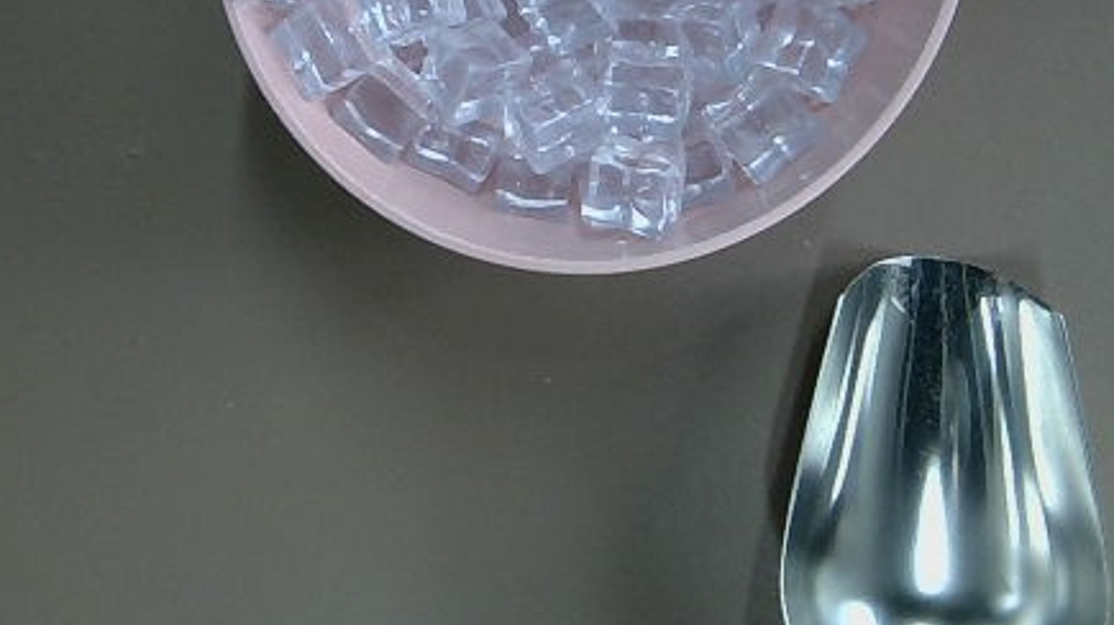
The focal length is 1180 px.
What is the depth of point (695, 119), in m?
0.34
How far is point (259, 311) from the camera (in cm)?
41.5
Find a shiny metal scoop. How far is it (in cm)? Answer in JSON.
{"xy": [946, 559], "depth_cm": 36.8}
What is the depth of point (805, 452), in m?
0.37
